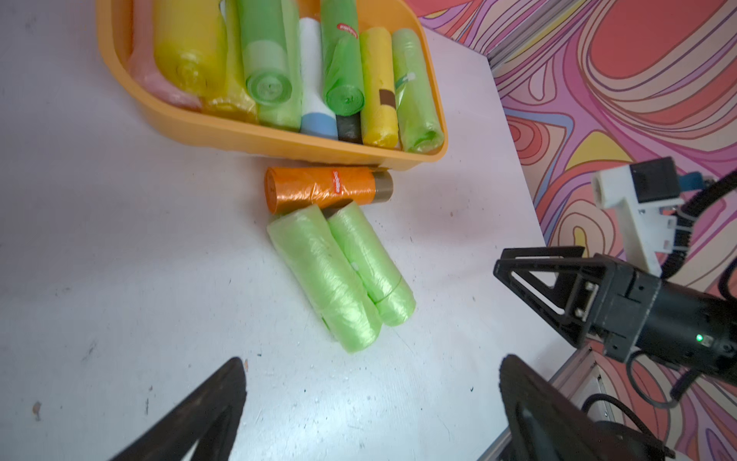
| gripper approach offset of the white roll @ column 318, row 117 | 0.241 metres |
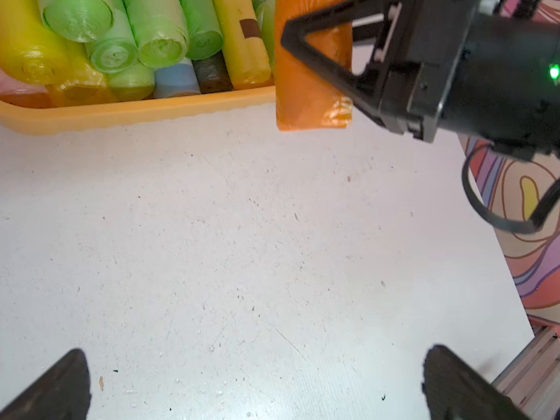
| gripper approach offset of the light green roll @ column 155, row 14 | 0.241 metres |
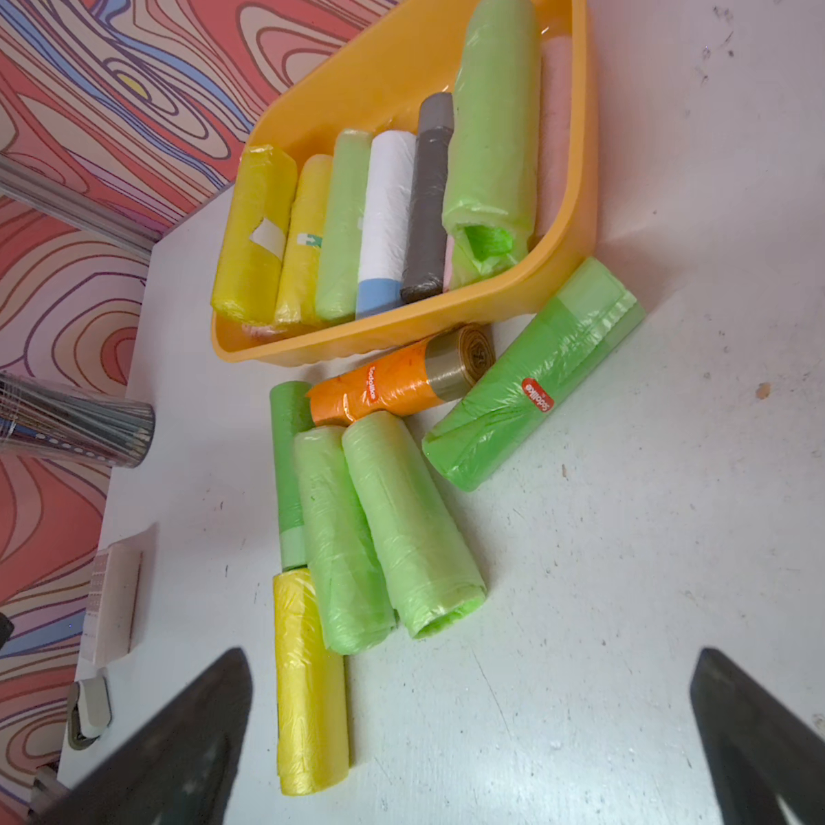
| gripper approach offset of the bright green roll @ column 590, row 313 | 0.186 metres |
